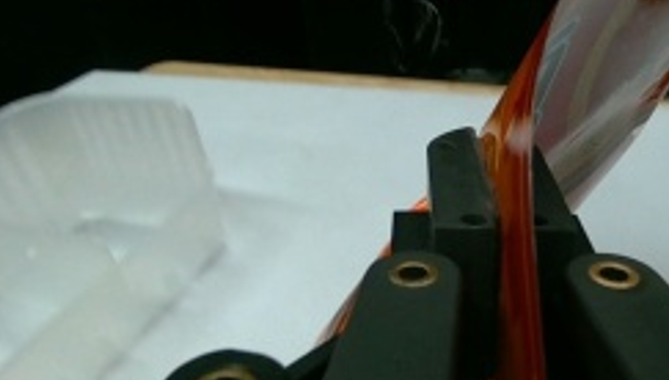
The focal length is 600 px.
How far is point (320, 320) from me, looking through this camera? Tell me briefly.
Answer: The depth is 31.8 centimeters.
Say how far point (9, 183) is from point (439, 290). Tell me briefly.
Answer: Estimated: 39.4 centimeters.
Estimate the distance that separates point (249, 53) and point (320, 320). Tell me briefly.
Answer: Around 148.0 centimeters.
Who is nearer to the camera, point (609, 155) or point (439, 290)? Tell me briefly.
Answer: The closer one is point (439, 290).
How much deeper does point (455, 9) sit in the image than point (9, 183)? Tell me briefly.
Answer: It's 165.3 centimeters farther away.
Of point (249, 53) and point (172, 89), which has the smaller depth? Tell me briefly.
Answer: That's point (172, 89).
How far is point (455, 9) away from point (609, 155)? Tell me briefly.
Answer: I'd say 202.6 centimeters.
